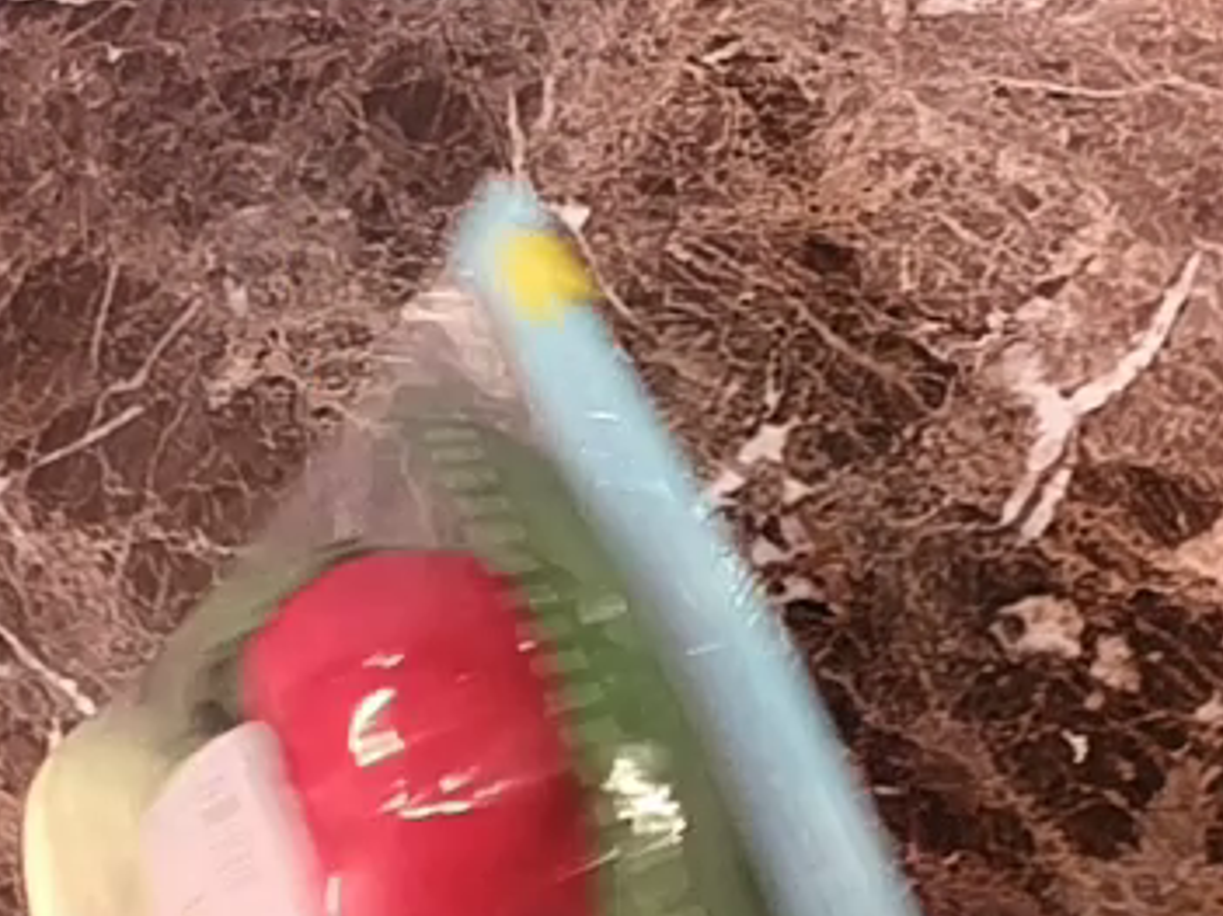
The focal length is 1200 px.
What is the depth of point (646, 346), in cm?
25.4
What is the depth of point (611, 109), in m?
0.278
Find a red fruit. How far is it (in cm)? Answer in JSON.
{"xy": [395, 684], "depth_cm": 15.1}
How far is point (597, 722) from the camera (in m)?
0.148
